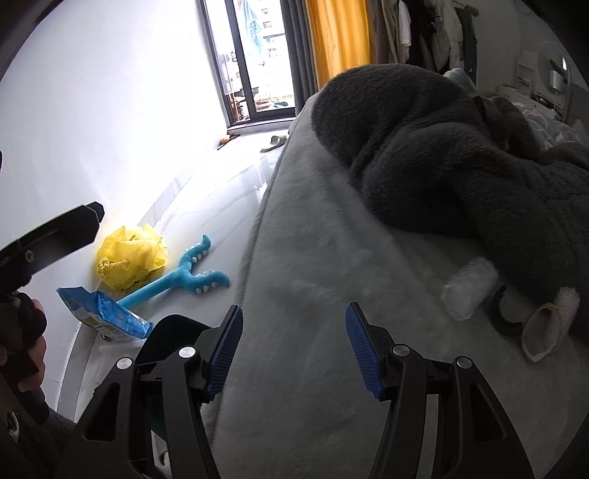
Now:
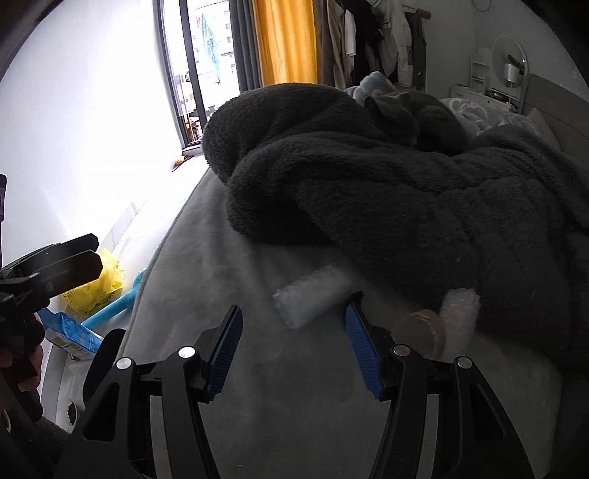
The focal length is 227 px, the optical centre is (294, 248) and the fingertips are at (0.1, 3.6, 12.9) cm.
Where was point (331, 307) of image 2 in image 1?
[486, 298]
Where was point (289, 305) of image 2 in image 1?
[462, 296]
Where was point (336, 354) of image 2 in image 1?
[488, 344]
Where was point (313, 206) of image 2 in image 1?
[485, 198]
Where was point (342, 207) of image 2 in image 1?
[506, 204]
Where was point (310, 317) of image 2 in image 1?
[475, 308]
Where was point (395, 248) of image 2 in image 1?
[533, 247]
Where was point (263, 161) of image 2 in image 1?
[436, 142]
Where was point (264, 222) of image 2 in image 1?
[414, 207]
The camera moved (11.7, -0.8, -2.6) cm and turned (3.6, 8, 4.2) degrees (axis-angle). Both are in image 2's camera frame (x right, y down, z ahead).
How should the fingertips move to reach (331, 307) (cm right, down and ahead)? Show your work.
Match in image 1: (486, 298)
Lens distortion: too large to triangulate
Estimated depth ≈ 18.4 cm
Right of the camera ≈ 3.1 cm
Down from the camera ≈ 4.9 cm
From the fingertips = (right, down, depth) - fingertips = (3.1, 4.9, 18.4) - (0.1, 3.6, 12.9) = (3.0, 1.3, 5.5) cm
Between the fingers? no
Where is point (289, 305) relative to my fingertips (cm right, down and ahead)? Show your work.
Match in image 1: (462, 296)
Lens distortion: too large to triangulate
Estimated depth ≈ 17.8 cm
Right of the camera = (x - centre x) * depth / focal length = (289 - 294) * 17.8 / 227 = -0.4 cm
Down from the camera = (y - centre y) * depth / focal length = (305 - 248) * 17.8 / 227 = 4.5 cm
From the fingertips = (right, down, depth) - fingertips = (-0.4, 4.5, 17.8) - (0.1, 3.6, 12.9) = (-0.5, 0.9, 4.9) cm
Between the fingers? no
